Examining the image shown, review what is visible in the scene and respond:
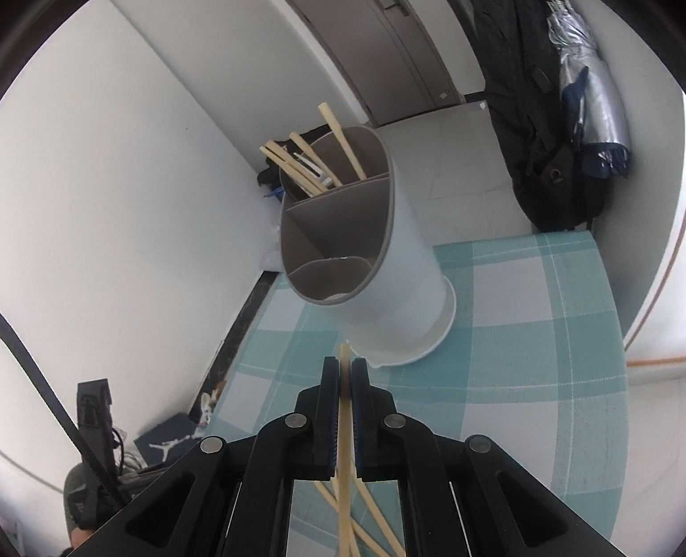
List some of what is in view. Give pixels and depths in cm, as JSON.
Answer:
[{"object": "dark backpack", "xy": [551, 163], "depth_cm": 25.8}]

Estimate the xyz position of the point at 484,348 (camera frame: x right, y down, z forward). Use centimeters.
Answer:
(11.8, 5.7, 20.3)

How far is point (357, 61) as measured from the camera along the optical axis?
181.2 centimetres

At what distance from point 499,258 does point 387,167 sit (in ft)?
0.539

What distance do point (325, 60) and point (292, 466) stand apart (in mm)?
2640

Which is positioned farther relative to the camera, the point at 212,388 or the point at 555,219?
the point at 212,388

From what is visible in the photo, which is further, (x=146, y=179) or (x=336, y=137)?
(x=146, y=179)

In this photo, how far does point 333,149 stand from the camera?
20.5 cm

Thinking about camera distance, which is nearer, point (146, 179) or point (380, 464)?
point (380, 464)

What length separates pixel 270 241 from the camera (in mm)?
1348

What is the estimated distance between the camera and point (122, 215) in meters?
0.760

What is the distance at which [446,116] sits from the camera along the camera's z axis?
5.739 ft

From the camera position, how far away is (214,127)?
3.534 feet

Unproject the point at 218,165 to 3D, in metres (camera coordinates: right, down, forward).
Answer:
(-0.579, -0.534, 1.113)

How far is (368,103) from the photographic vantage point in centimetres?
214.6

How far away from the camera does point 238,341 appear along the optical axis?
44.69 inches

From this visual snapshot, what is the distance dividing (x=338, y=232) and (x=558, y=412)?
21.9 cm

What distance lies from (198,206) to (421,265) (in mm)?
1130
